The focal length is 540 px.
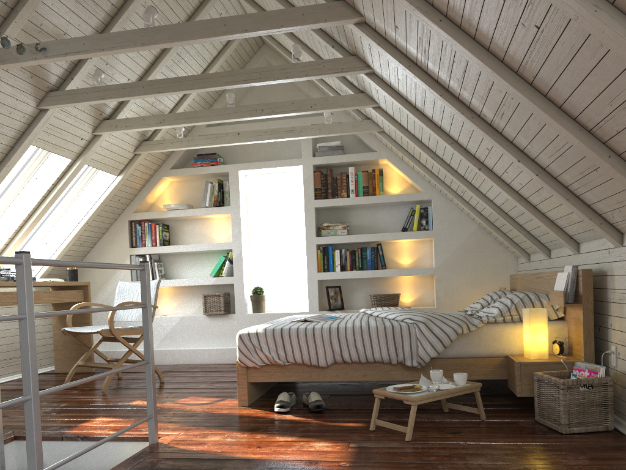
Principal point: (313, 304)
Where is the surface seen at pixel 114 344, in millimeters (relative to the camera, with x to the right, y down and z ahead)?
(-1944, 383, 5252)

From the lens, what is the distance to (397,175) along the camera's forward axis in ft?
16.1

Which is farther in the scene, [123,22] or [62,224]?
[62,224]

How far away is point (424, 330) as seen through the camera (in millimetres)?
2840

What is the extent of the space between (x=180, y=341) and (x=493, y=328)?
3.18 m

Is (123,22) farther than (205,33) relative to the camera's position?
Yes

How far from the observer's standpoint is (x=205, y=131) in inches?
197

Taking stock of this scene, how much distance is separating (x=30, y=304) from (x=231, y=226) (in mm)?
3417

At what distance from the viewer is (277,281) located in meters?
5.31

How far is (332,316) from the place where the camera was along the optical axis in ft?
11.3

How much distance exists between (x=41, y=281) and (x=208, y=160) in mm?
1804

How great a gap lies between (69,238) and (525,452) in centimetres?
416

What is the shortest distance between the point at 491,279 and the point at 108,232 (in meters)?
3.59

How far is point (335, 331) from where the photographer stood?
297 cm

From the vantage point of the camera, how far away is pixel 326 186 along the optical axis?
4847 mm

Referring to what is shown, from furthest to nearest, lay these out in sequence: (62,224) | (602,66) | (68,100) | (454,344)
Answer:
(62,224) → (68,100) → (454,344) → (602,66)

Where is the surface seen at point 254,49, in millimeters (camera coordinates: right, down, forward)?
(-528, -2282, 4815)

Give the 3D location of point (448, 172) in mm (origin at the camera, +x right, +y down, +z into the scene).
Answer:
(903, -880, 3586)

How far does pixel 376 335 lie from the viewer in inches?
115

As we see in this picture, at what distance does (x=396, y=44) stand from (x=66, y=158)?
275 centimetres

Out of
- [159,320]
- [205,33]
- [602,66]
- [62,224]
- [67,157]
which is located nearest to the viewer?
[602,66]

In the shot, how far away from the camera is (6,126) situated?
3.32 meters

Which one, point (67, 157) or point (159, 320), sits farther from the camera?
point (159, 320)
